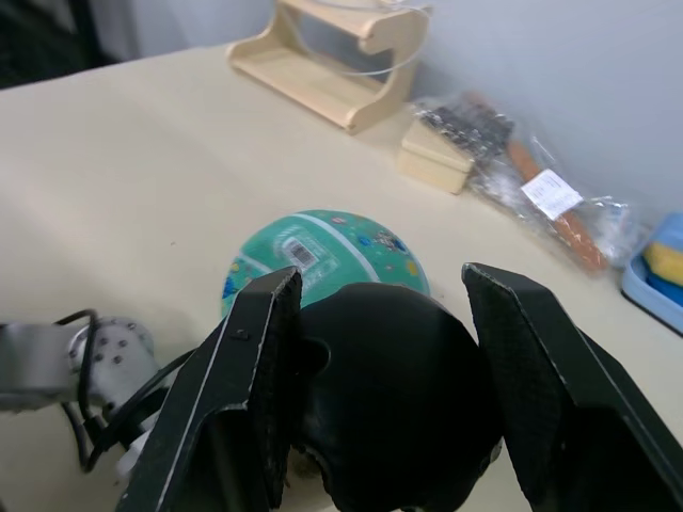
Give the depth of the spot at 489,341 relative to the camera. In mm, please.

83 millimetres

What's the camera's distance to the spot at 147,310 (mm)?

407 millimetres

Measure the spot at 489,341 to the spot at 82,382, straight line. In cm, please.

29.4 centimetres

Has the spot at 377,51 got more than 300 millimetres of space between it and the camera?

yes

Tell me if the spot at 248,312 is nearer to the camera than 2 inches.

no

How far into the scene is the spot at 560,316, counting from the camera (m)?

0.067 metres

